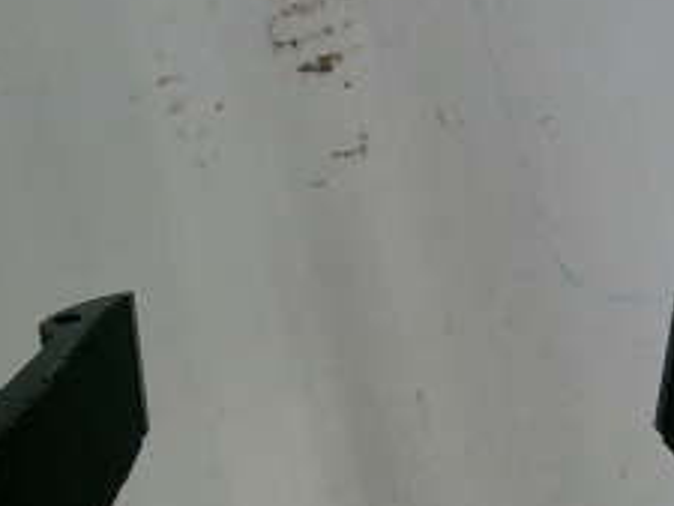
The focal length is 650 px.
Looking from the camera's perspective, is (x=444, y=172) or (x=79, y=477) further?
(x=444, y=172)

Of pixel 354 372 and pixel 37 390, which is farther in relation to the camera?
pixel 354 372

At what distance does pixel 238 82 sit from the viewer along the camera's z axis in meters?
0.237

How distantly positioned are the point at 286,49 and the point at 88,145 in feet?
0.258

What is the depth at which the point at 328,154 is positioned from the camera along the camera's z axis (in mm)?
237

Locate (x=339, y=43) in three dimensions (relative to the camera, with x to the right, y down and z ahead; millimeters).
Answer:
(1, -76, 242)

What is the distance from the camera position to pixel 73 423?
0.075 m

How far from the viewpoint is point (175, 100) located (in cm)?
23.5

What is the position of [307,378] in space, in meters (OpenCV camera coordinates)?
(-0.011, 0.045, 0.229)

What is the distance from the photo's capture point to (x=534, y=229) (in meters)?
0.240

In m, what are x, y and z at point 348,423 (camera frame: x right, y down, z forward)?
(0.004, 0.061, 0.228)

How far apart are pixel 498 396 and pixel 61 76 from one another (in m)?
0.194

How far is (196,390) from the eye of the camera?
22.5 centimetres

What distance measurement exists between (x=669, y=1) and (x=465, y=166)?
10.3 cm

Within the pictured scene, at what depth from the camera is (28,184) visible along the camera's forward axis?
9.01 inches

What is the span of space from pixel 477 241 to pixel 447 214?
15 millimetres

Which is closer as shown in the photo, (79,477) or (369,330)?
(79,477)

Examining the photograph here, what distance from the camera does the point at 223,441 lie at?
224mm

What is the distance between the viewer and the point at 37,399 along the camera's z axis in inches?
2.66

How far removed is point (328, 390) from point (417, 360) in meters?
0.034

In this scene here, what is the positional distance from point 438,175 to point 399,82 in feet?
0.121
